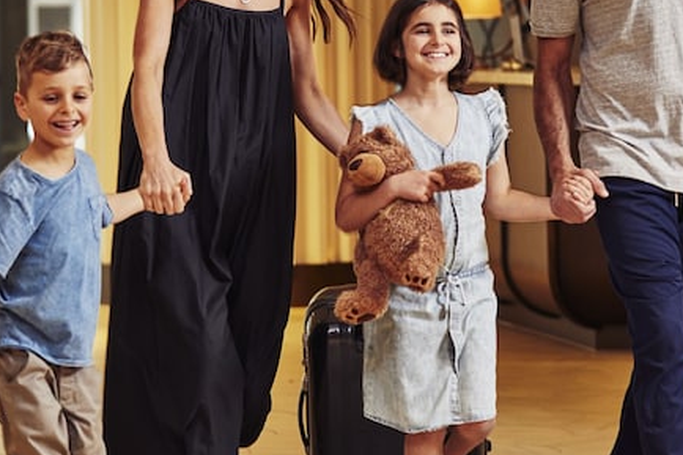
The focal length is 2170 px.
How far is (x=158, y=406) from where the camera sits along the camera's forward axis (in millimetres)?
4321

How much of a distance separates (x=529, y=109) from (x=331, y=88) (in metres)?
1.59

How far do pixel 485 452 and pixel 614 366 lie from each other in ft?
10.6

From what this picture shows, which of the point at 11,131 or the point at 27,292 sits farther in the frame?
the point at 11,131

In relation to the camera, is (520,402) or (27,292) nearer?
(27,292)

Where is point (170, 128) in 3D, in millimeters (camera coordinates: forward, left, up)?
(4347, 342, 199)

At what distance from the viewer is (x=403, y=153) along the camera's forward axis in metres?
4.17

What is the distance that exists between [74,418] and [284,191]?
73 cm

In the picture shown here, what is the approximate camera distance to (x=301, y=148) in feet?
32.1

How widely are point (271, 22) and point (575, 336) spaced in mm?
4252

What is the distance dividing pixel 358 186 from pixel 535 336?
15.2 ft

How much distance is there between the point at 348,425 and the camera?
15.0 ft

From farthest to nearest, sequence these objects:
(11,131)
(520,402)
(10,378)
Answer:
1. (11,131)
2. (520,402)
3. (10,378)

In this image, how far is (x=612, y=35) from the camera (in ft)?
13.9

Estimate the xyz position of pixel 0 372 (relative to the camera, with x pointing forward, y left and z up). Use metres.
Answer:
(3.87, 0.61, -0.26)

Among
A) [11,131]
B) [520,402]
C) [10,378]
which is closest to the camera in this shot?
[10,378]

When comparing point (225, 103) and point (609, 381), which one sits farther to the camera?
point (609, 381)

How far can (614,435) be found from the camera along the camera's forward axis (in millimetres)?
6311

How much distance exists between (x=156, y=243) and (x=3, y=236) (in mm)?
533

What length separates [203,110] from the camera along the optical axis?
14.3 ft

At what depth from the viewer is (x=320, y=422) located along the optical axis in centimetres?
459

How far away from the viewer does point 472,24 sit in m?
14.3

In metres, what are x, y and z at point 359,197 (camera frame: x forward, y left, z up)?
(4.18, -0.03, 0.06)
